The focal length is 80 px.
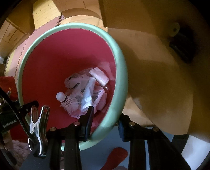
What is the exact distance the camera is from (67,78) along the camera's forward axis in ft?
0.869

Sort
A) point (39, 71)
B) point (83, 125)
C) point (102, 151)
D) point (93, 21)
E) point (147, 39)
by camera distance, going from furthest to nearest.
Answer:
point (93, 21) → point (102, 151) → point (147, 39) → point (39, 71) → point (83, 125)

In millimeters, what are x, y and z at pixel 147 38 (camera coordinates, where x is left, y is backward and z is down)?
(-147, -215, -177)

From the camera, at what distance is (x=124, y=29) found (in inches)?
8.93

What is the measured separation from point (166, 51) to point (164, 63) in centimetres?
6.0

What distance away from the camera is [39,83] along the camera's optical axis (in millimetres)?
190

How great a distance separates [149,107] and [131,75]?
106mm

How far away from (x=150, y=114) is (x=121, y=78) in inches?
6.65

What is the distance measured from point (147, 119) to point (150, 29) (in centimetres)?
37.4

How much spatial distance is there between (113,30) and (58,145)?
0.325 m

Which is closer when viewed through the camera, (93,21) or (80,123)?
(80,123)

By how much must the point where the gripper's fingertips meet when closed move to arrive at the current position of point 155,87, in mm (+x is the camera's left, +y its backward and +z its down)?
(-144, -71, -39)

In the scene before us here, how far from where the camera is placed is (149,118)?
19.4 cm

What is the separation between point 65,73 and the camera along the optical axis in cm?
25.4

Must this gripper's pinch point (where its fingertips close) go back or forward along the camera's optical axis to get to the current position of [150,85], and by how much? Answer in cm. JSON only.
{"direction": "forward", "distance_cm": 7.3}

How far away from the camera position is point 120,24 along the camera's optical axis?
0.691 feet

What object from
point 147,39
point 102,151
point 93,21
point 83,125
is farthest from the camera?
point 93,21

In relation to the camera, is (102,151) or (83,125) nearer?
(83,125)

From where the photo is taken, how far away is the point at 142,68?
8.23 inches

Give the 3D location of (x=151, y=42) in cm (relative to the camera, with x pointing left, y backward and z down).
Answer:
(-15.8, -21.2, -15.6)

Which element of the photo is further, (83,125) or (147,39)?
(147,39)

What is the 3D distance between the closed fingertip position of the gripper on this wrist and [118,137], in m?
0.256

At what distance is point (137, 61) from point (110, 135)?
12.08 inches

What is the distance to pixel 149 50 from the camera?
21.1cm

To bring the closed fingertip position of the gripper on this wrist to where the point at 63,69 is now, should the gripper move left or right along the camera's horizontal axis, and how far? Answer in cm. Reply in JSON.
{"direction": "left", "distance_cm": 14.2}

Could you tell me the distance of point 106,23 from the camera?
0.712 feet

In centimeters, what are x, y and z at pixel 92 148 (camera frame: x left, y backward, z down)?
(6.2, -30.7, 30.0)
